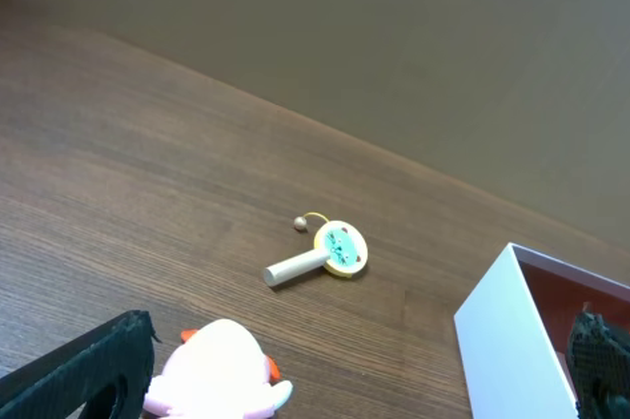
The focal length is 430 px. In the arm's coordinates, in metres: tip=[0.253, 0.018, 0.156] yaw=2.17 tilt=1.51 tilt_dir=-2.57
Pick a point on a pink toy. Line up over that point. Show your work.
Pink toy: at (216, 373)
Spot straight below the gripper: below the image
Gap right in the image ≈ -0.023 m
Gap up in the image ≈ 0.070 m
Image right, in the arm's axes = (cos(yaw), sin(yaw)) = (cos(2.17), sin(2.17)) = (-0.564, 0.826)
Image up, in the arm's axes = (-sin(yaw), cos(yaw)) = (-0.826, -0.564)
Move = gap right * image right + gap up * image up = -0.023 * (-0.564, 0.826) + 0.070 * (-0.826, -0.564) = (-0.045, -0.058) m
Goal = tip + move = (0.253, 0.018) + (-0.045, -0.058) = (0.208, -0.040) m
Length of the move = sqrt((-0.045)^2 + (-0.058)^2) = 0.073 m
Lined up before the move (within 0.02 m)? 0.073 >= 0.02, so no
